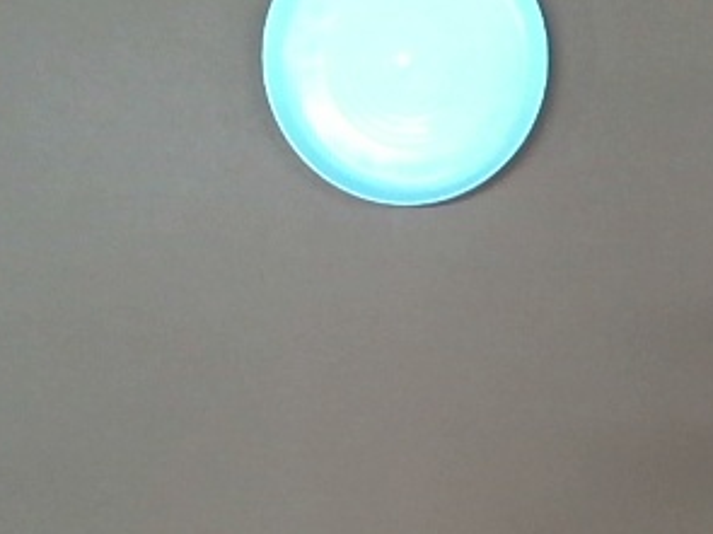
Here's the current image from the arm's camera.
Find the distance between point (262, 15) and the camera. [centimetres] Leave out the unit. 65.5
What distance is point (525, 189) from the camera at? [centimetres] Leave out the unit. 62.8
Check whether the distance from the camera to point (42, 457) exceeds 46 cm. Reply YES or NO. YES
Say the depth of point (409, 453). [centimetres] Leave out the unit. 65.5
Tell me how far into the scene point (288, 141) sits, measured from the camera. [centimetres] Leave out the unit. 65.7
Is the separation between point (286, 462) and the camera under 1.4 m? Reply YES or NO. YES
